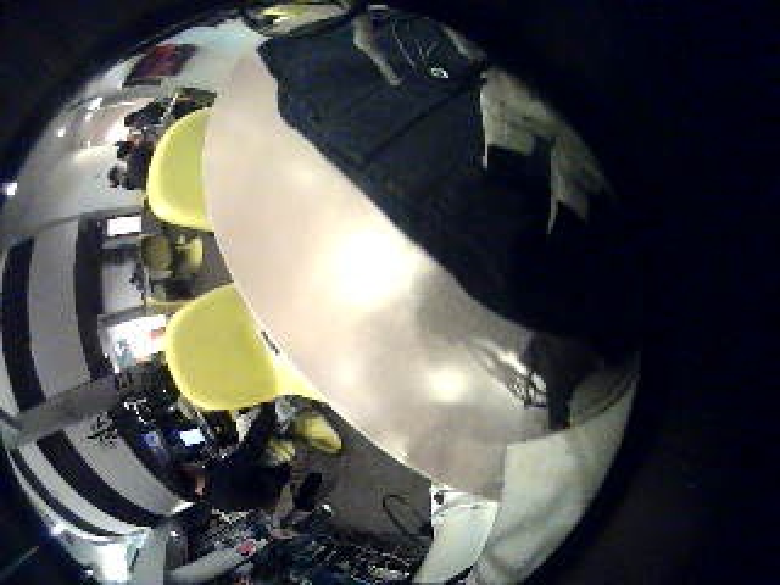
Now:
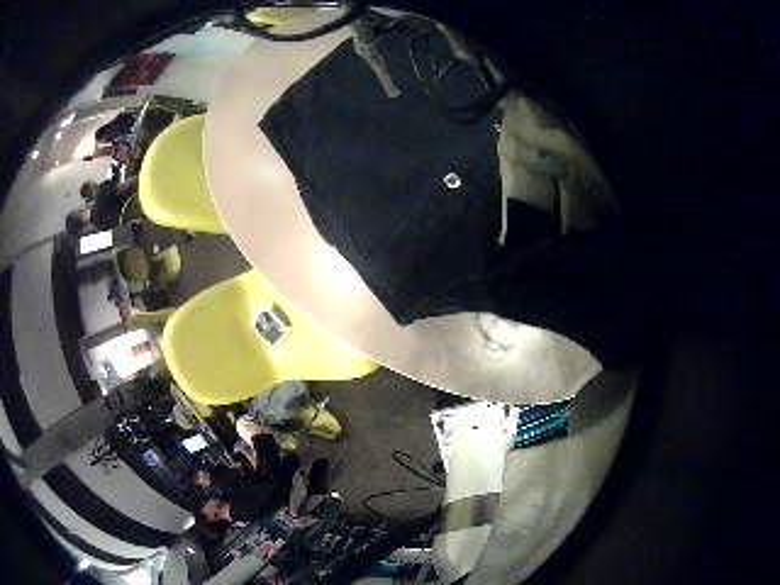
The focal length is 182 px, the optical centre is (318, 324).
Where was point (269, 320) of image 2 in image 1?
hidden
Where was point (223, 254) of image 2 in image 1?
hidden
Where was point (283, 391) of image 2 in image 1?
[287, 400]
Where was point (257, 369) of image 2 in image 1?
[258, 377]
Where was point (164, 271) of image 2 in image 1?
[186, 262]
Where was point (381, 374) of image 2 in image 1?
hidden
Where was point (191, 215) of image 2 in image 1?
[194, 212]
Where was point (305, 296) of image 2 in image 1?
[286, 330]
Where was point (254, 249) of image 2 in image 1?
[236, 259]
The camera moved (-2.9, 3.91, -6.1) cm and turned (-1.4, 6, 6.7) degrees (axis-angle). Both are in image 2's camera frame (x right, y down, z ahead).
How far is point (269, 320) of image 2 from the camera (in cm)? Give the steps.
Match in image 1: hidden, so can't triangulate
Depth ≈ 70.0 cm
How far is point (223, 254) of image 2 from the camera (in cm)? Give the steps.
Match in image 1: hidden, so can't triangulate
Depth ≈ 152.7 cm
